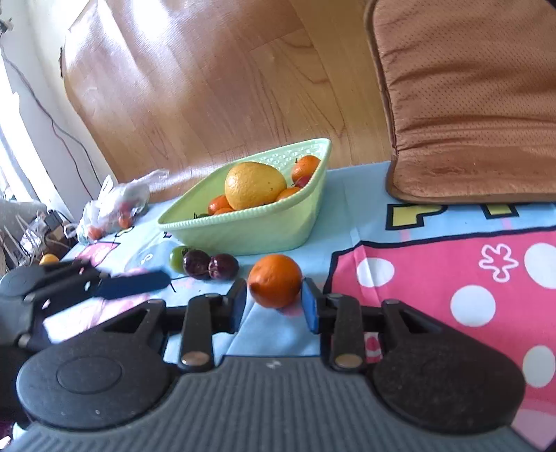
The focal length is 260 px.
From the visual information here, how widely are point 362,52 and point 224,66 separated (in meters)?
0.206

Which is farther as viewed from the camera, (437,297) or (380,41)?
(380,41)

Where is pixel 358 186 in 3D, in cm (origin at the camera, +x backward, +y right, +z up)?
(-27.6, 9.7, 4.1)

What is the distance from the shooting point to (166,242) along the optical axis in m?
0.341

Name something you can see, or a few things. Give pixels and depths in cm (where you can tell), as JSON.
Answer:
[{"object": "clear plastic bag", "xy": [111, 209]}, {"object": "pale green basket", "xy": [250, 226], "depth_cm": 20.2}, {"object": "loose mandarin", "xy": [275, 280], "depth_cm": 13.7}, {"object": "large yellow-orange citrus", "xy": [255, 186], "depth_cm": 25.1}, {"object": "cartoon-print tablecloth", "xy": [348, 216], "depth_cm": 23.4}]

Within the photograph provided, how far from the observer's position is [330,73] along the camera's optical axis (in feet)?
1.008

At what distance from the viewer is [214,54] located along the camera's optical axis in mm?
332

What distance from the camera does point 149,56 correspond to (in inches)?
14.68

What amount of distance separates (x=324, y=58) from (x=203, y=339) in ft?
1.158

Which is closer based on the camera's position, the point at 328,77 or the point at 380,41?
the point at 380,41

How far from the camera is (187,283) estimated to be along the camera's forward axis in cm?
23.9

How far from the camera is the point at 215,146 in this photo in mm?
470

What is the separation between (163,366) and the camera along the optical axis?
0.165 ft

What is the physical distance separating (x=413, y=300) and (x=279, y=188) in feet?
0.549

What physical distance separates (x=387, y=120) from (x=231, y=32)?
25.3cm

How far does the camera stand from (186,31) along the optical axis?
31.4 centimetres

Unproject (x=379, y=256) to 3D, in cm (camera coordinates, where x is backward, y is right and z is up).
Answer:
(-17.3, 7.7, -2.4)

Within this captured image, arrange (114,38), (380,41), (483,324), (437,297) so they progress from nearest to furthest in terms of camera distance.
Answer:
(483,324) → (437,297) → (380,41) → (114,38)
